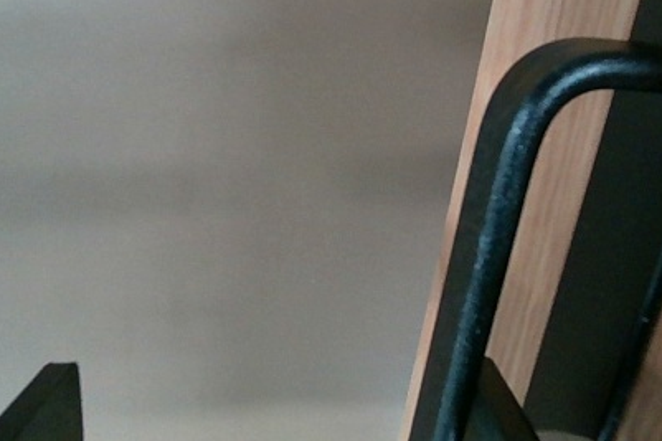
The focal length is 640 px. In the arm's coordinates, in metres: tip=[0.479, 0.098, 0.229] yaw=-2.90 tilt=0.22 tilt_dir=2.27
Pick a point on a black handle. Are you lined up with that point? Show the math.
Black handle: pixel (479, 222)
Going straight down, the gripper lands at: (250, 89)
Gap right in the picture ~ 0.039 m
Gap up in the picture ~ 0.051 m, ignoring height (the point only appears below the landing spot because of the viewpoint)
Picture right, in the arm's axes = (cos(yaw), sin(yaw)) = (cos(-2.90), sin(-2.90)) = (-0.971, -0.239)
Picture up, in the arm's axes = (-sin(yaw), cos(yaw)) = (0.239, -0.971)
Move = gap right * picture right + gap up * picture up = 0.039 * (-0.971, -0.239) + 0.051 * (0.239, -0.971) = (-0.026, -0.059) m
New position = tip + move = (0.479, 0.098) + (-0.026, -0.059) = (0.453, 0.039) m
Length of the move = sqrt((-0.026)**2 + (-0.059)**2) = 0.064 m
Lined up (within 0.02 m)? 0.064 >= 0.02, so no
